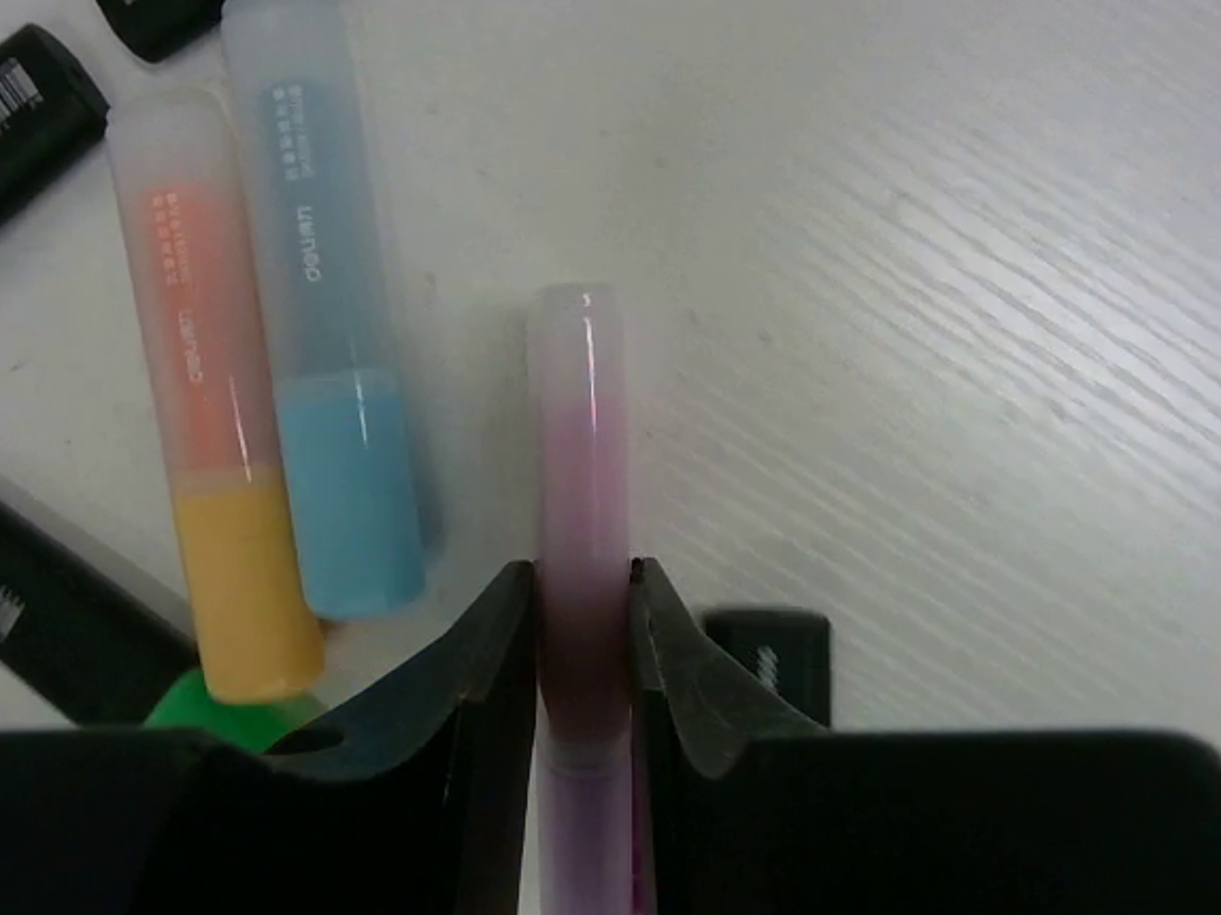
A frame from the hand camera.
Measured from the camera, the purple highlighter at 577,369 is 13.7 cm away.
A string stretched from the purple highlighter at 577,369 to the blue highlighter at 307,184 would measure 6.2 cm.
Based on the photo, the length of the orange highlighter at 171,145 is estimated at 11.6 cm.
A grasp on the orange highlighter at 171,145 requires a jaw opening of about 2.2 cm.
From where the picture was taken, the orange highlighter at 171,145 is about 15.4 cm away.
